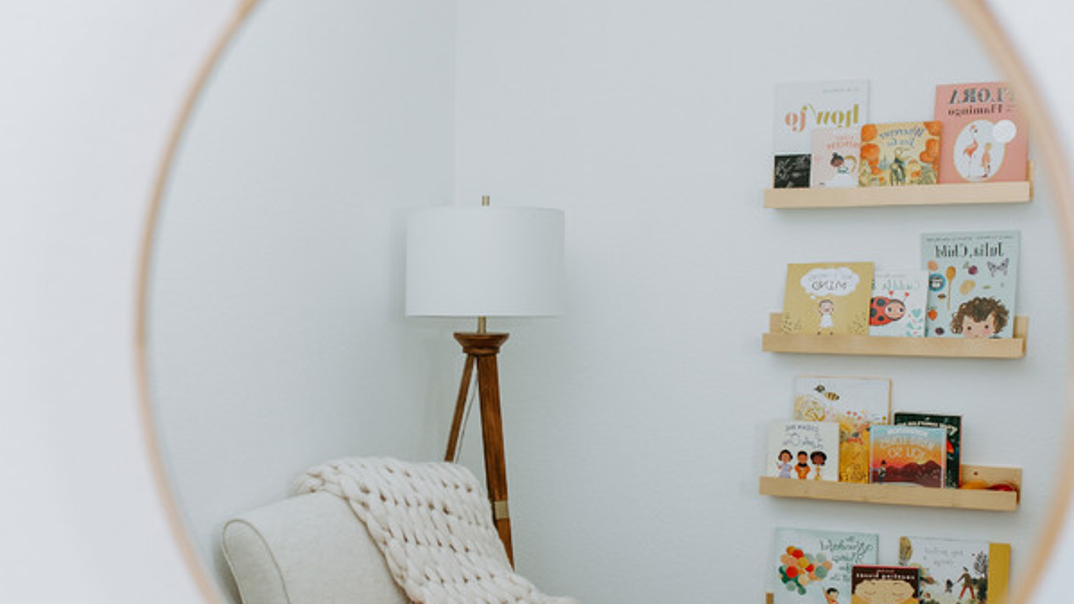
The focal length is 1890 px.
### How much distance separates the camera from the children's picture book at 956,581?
3.987 meters.

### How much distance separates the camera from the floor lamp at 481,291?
4.355 meters.

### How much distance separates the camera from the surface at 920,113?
3.995 meters.

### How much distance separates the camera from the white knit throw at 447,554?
4.391 meters.

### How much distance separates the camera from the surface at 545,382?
4.321 meters.

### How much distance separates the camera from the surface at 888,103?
4.018 meters.

